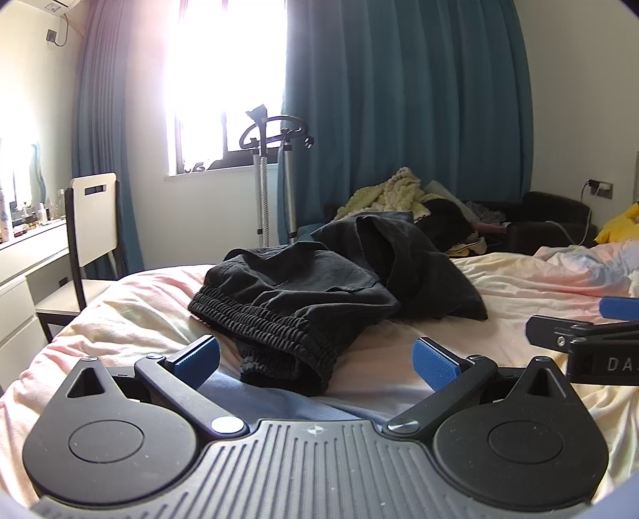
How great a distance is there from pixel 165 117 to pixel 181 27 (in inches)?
26.77

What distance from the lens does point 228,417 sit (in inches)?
2.54

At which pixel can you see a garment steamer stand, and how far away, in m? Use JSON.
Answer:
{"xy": [264, 193], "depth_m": 1.277}

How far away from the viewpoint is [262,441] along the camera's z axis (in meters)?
0.056

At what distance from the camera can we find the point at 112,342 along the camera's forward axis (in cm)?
37.3

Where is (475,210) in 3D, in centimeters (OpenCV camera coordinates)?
(90.9, -32.2, 147.4)

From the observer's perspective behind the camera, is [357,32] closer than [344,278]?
No

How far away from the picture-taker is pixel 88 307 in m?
0.463

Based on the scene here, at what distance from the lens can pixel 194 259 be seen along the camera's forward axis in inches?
68.48

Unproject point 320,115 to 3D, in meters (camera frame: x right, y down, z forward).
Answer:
(0.043, -0.819, 1.459)

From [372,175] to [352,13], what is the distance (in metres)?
1.002

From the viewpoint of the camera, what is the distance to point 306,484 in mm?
45

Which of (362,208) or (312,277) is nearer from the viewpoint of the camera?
(312,277)

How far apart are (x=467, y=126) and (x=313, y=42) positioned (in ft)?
3.332

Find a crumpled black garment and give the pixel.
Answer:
(320, 292)

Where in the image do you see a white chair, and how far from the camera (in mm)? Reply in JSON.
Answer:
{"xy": [94, 224], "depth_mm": 956}

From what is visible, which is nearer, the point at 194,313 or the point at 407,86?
the point at 194,313

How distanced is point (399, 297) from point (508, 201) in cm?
172.7

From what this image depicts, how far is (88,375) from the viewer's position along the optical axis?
72 mm

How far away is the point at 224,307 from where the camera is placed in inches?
16.19
